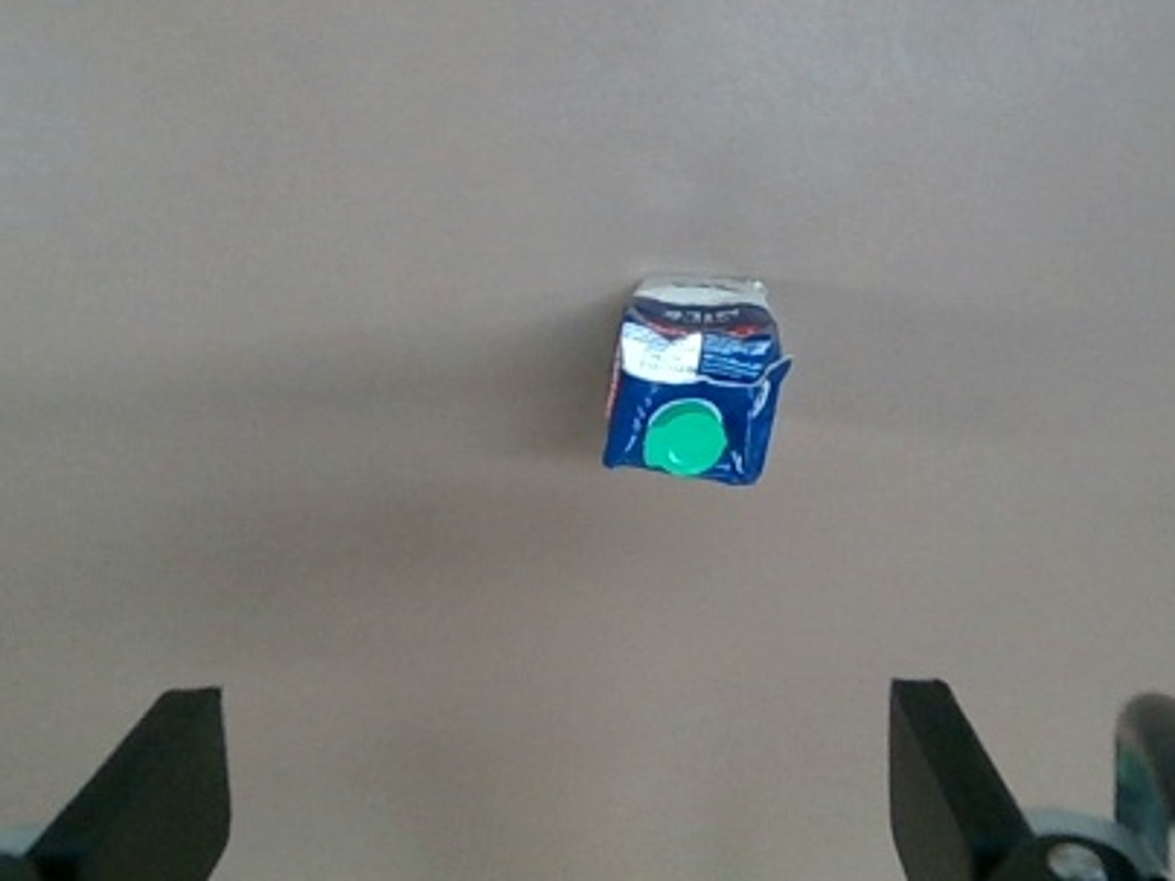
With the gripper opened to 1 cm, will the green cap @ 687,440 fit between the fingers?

nope

